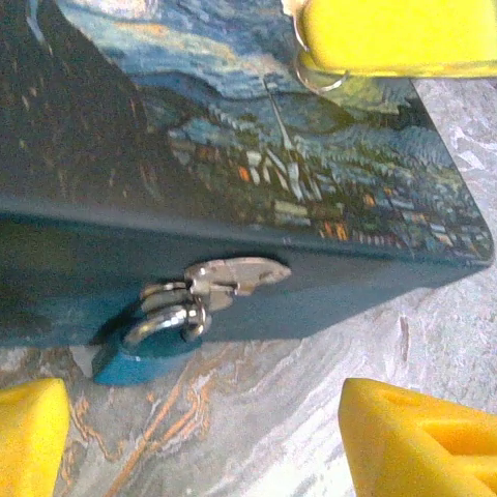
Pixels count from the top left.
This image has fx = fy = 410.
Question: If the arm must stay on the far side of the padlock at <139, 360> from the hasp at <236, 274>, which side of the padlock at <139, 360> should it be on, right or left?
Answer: Left

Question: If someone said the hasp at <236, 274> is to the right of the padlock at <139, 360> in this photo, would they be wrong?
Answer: No

